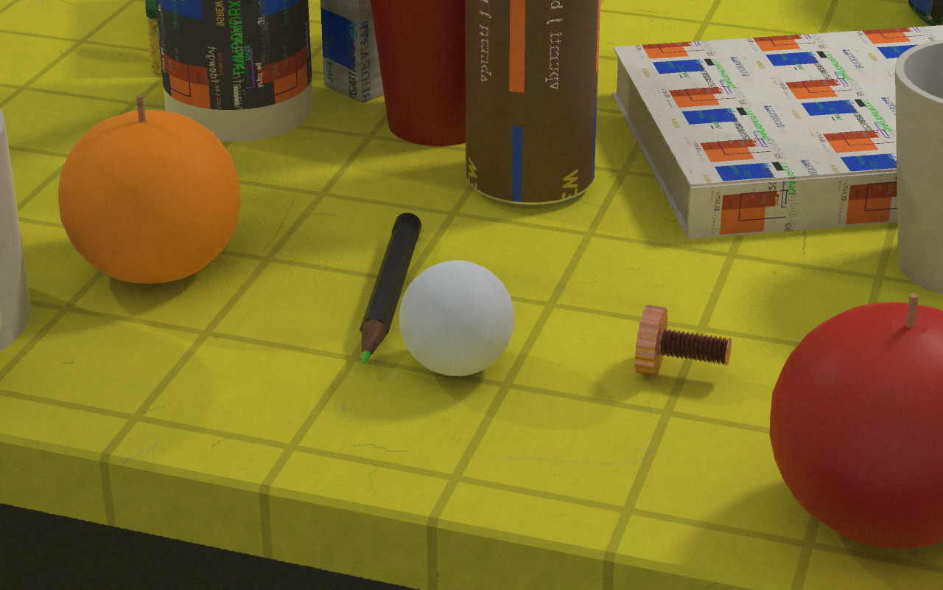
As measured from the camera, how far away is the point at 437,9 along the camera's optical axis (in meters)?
0.771

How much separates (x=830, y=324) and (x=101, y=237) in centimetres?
26.9

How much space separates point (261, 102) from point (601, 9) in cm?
21.4

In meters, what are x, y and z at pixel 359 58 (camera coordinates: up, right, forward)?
(0.105, -0.050, 0.837)

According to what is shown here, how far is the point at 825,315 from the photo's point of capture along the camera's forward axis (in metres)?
0.689

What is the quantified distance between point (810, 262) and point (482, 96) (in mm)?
143

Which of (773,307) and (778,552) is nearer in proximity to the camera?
(778,552)

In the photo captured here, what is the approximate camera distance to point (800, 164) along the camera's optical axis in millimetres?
742

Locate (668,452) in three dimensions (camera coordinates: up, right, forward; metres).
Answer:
(-0.051, 0.064, 0.615)

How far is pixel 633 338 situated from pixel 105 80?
32.0 centimetres

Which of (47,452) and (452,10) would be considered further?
(452,10)

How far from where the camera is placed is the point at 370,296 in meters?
0.690

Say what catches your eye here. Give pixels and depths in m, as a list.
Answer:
- pencil [389, 283]: 0.690 m
- bolt [673, 343]: 0.647 m

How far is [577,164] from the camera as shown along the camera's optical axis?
75.4cm

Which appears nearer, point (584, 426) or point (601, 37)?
point (584, 426)

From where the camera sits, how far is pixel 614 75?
87.4 centimetres

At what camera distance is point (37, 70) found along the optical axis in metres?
0.880

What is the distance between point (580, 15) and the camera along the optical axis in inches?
28.39
